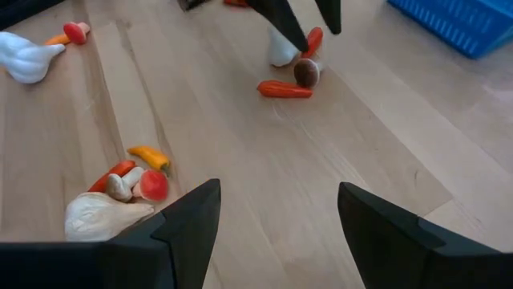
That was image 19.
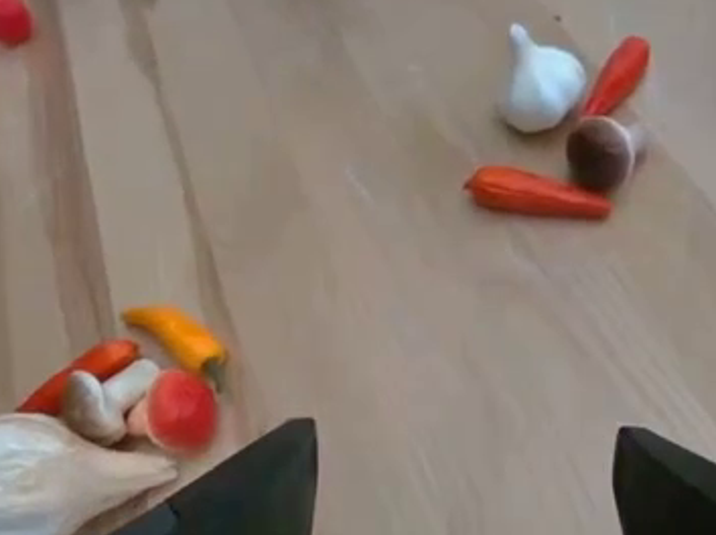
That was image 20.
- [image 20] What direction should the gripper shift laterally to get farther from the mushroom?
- right
